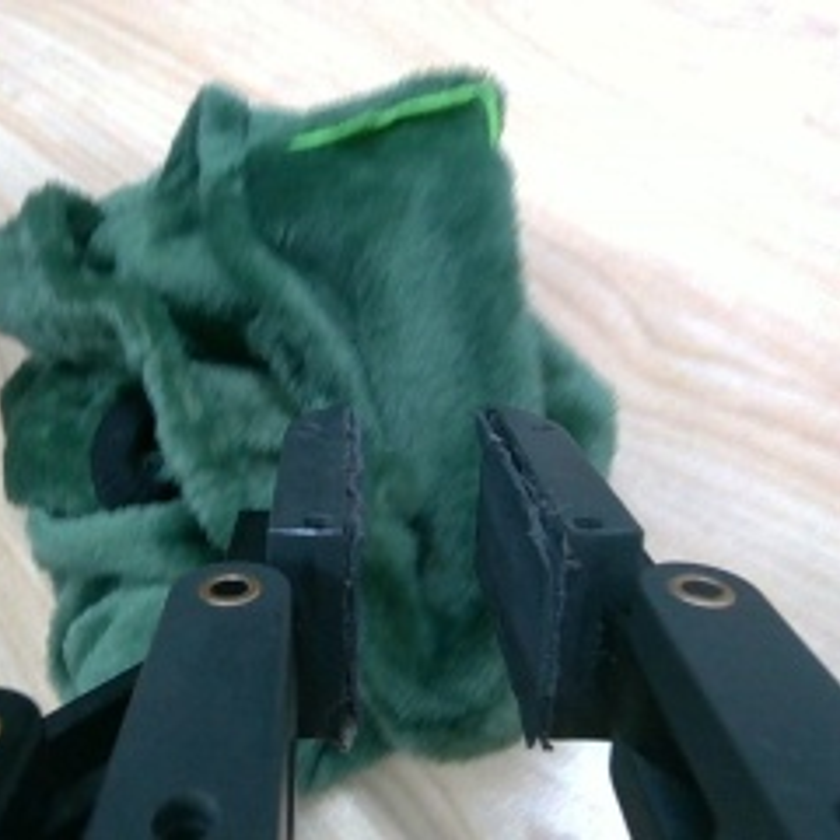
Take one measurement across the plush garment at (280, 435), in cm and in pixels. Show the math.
Physical size ≈ 12.5 cm
Opposite edges: (20, 503), (576, 360)
Size in the image = √((576 - 20)² + (503 - 360)²) = 574 px
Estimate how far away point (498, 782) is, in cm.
15.2
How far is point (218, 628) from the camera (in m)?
0.07
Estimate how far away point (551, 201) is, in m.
0.24
